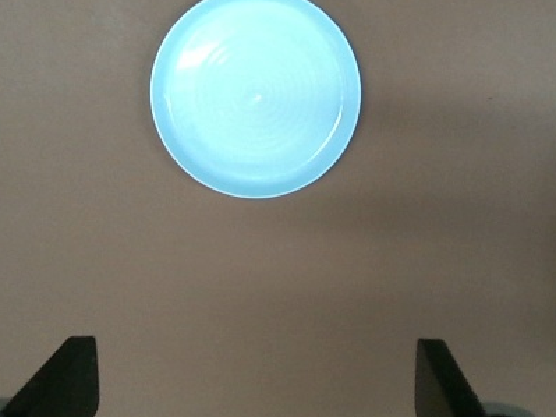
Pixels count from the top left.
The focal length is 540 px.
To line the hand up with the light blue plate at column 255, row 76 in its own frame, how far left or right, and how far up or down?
Move 0.021 m left and 0.113 m up.
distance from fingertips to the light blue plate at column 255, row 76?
The gap is 0.352 m.
